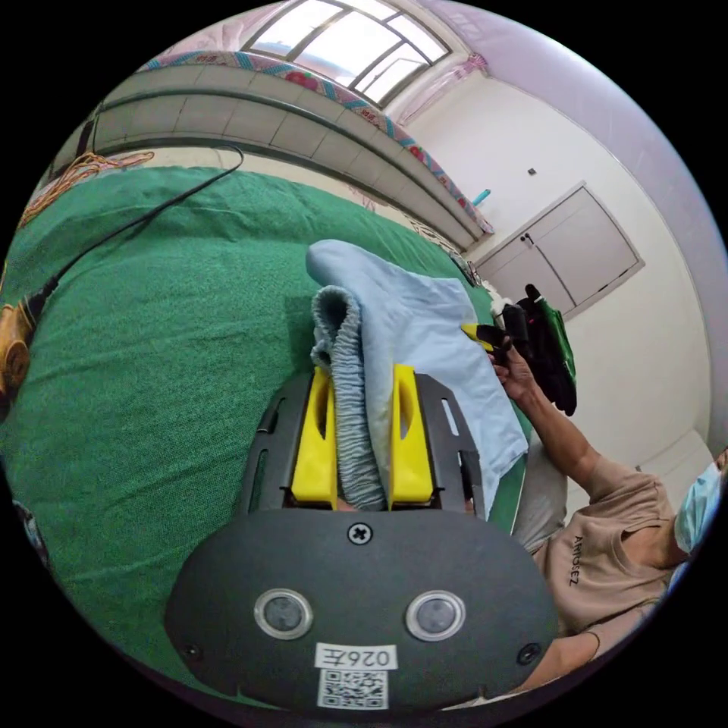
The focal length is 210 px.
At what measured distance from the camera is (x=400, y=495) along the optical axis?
62 millimetres

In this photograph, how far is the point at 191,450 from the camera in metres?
0.107

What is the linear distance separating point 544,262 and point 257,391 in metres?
2.997

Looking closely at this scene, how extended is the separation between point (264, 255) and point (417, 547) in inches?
11.86

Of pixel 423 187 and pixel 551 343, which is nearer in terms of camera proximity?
pixel 551 343

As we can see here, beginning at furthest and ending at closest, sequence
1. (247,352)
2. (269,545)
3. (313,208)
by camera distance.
(313,208)
(247,352)
(269,545)

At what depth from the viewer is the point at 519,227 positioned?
183.9 cm

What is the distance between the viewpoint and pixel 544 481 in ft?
1.363

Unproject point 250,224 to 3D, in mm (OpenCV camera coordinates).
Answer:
(-163, -203, 231)

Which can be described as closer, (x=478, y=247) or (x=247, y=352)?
(x=247, y=352)

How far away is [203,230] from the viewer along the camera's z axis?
184 millimetres

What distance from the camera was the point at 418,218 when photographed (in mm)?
1531

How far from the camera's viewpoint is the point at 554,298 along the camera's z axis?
6.012 feet

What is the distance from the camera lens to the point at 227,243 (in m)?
0.204

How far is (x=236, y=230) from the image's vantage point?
0.216 metres

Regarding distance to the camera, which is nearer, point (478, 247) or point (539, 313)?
point (539, 313)

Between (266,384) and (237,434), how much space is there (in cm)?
4.7

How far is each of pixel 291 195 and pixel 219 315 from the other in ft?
1.005

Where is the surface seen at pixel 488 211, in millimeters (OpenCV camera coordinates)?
(1552, -2035, 2017)

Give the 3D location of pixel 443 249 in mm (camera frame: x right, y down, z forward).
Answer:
(324, -514, 796)

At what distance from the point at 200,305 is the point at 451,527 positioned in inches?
8.87

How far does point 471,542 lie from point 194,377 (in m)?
0.182

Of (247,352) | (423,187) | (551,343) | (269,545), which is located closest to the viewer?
(269,545)
